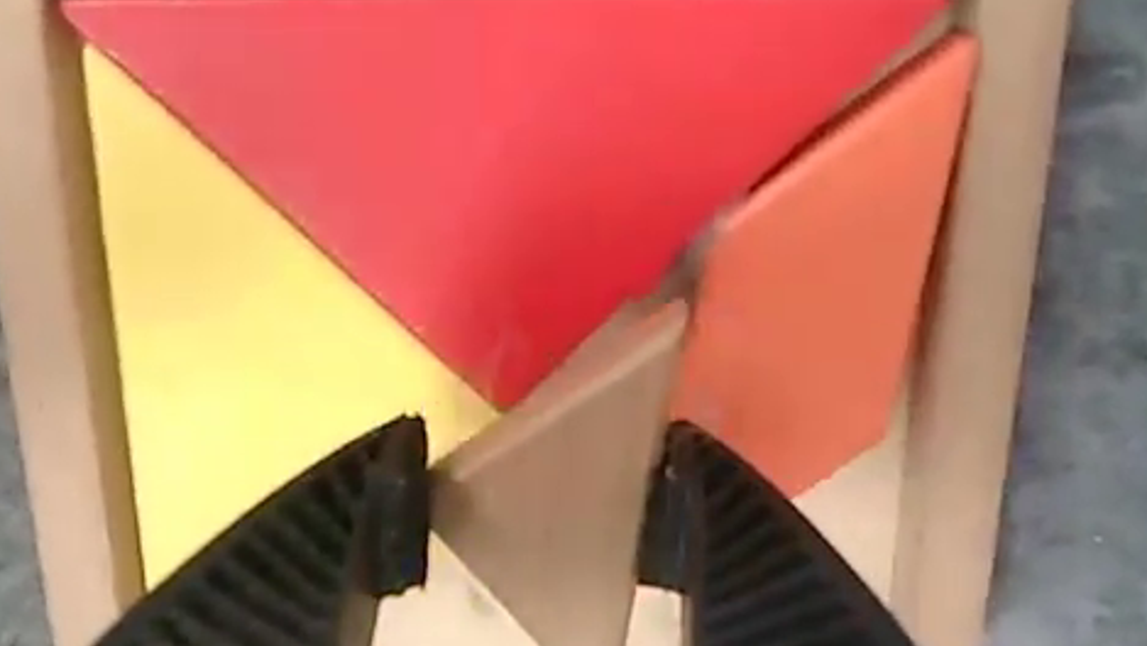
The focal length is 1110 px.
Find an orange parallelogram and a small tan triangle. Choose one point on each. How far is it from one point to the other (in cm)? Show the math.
Orange parallelogram: pixel (825, 287), depth ≈ 13.4 cm
Small tan triangle: pixel (566, 542), depth ≈ 12.6 cm
Gap across the image ≈ 4.3 cm
Depth gap = 13.4 - 12.6 = 0.8 cm
Total distance = sqrt(gap across the image^2 + depth gap^2) = sqrt(4.3^2 + 0.8^2) = 4.4 cm
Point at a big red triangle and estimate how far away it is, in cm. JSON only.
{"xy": [497, 138], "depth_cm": 13.3}
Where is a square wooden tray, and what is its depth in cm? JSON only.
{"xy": [1, 260], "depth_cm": 14.3}
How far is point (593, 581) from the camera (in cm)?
12.7
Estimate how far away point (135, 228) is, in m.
0.14
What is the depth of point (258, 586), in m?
0.10
